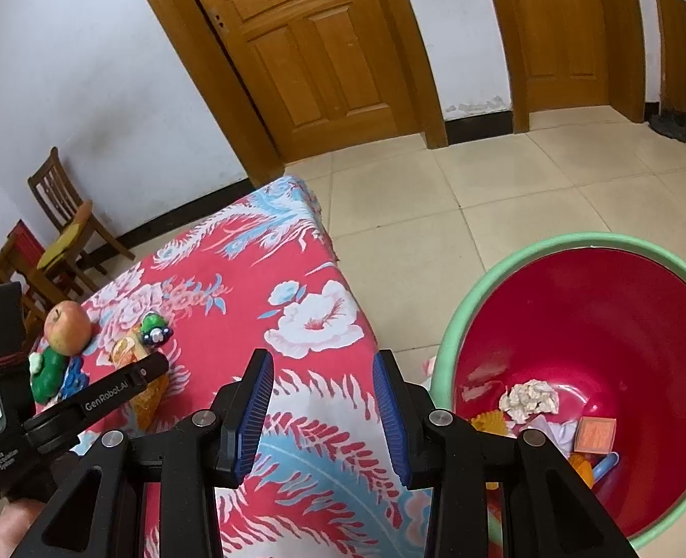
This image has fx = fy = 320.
<question>I'd like the distance from the camera to the spot at (348, 351). Use cm.</question>
<answer>19.0cm</answer>
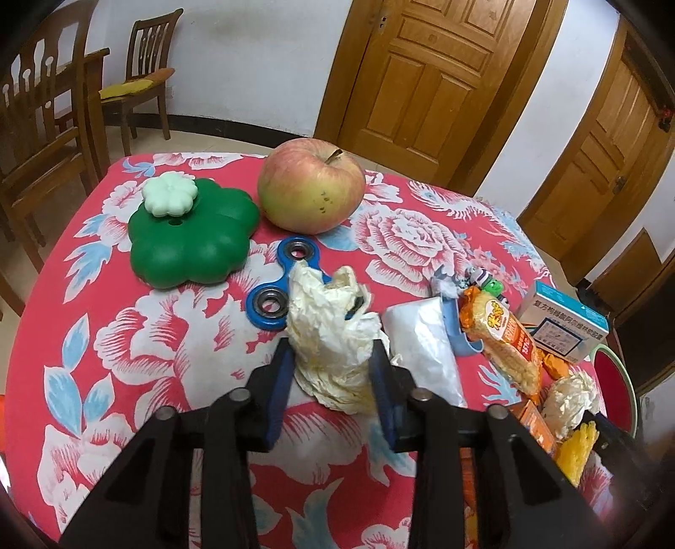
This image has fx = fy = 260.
<question>I'd like the distance from the camera to the spot at (362, 443). Use cm.</question>
<answer>11.1cm</answer>
